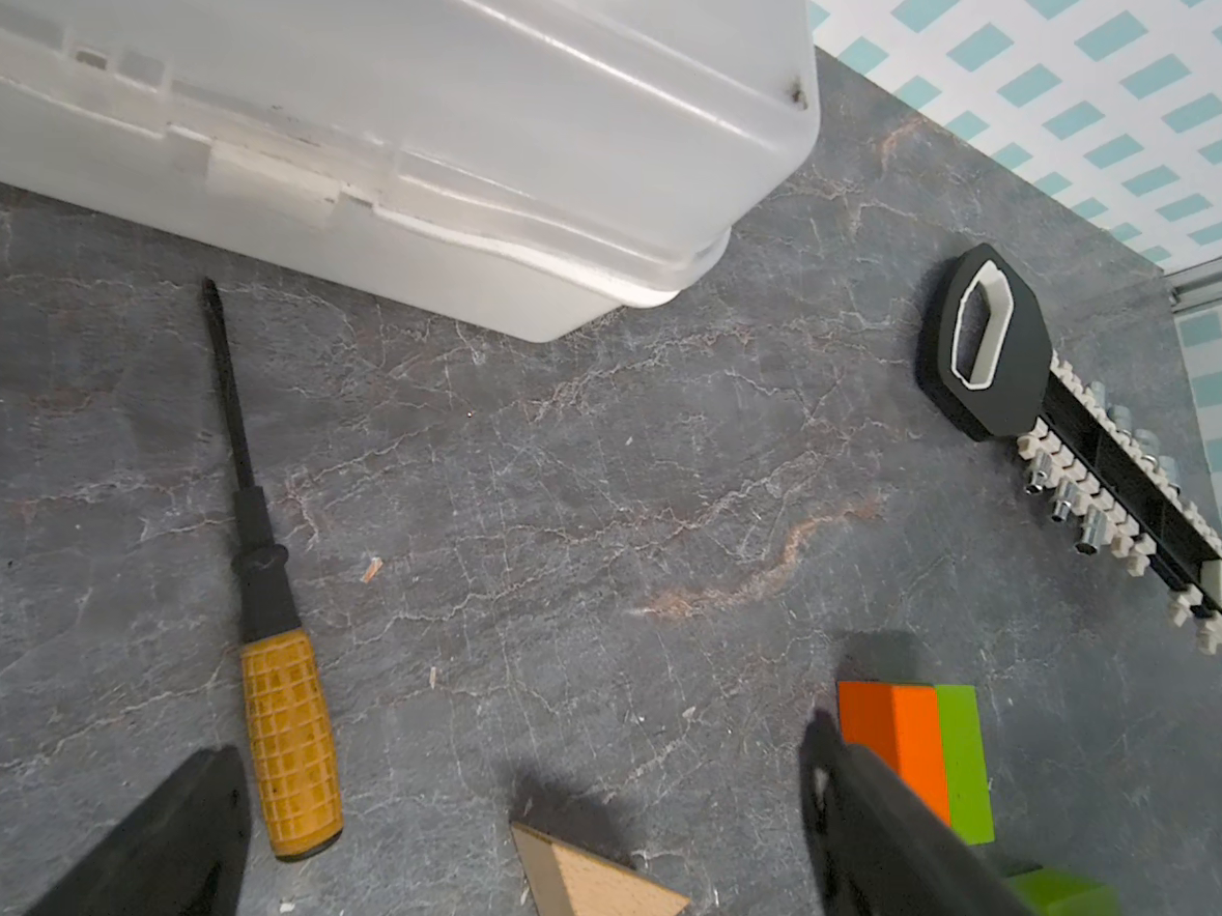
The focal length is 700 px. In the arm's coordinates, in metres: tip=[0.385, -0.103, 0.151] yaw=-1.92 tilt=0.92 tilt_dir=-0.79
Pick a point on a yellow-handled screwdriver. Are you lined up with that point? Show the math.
Yellow-handled screwdriver: at (290, 728)
Where the gripper would land if lowered straight down: (311, 728)
Error right in the picture ≈ -0.005 m
Error up in the picture ≈ 0.000 m
Picture right, in the arm's axes = (cos(yaw), sin(yaw)) = (cos(-1.92), sin(-1.92)) = (-0.342, -0.940)
Picture up, in the arm's axes = (-sin(yaw), cos(yaw)) = (0.940, -0.342)
Move = error right × picture right + error up × picture up = -0.005 × (-0.342, -0.940) + 0.000 × (0.940, -0.342) = (0.002, 0.005) m
Goal = tip + move = (0.385, -0.103) + (0.002, 0.005) = (0.387, -0.098) m
Distance to move = √(0.002² + 0.005²) = 0.005 m
Lined up (within 0.02 m)? 0.005 < 0.02, so yes
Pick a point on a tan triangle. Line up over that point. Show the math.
Tan triangle: at (601, 910)
Where the gripper would land if lowered straight down: (311, 728)
Error right in the picture ≈ 0.091 m
Error up in the picture ≈ -0.051 m
Picture right, in the arm's axes = (cos(yaw), sin(yaw)) = (cos(-1.92), sin(-1.92)) = (-0.342, -0.940)
Picture up, in the arm's axes = (-sin(yaw), cos(yaw)) = (0.940, -0.342)
Move = error right × picture right + error up × picture up = 0.091 × (-0.342, -0.940) + (-0.051) × (0.940, -0.342) = (-0.079, -0.068) m
Goal = tip + move = (0.385, -0.103) + (-0.079, -0.068) = (0.306, -0.171) m
Distance to move = √((-0.079)² + (-0.068)²) = 0.104 m
Already lined up (within 0.02 m)? 0.104 ≥ 0.02, so no
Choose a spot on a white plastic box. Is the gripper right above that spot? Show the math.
White plastic box: at (415, 47)
Where the gripper would land if lowered straight down: (311, 728)
Error right in the picture ≈ -0.014 m (measured in the arm's xy plane; from this camera angle, the point appears right of the landing spot)
Error up in the picture ≈ 0.132 m
Picture right, in the arm's axes = (cos(yaw), sin(yaw)) = (cos(-1.92), sin(-1.92)) = (-0.342, -0.940)
Picture up, in the arm's axes = (-sin(yaw), cos(yaw)) = (0.940, -0.342)
Move = error right × picture right + error up × picture up = -0.014 × (-0.342, -0.940) + 0.132 × (0.940, -0.342) = (0.129, -0.032) m
Goal = tip + move = (0.385, -0.103) + (0.129, -0.032) = (0.514, -0.135) m
Distance to move = √(0.129² + (-0.032)²) = 0.133 m
Lined up (within 0.02 m)? 0.133 ≥ 0.02, so no
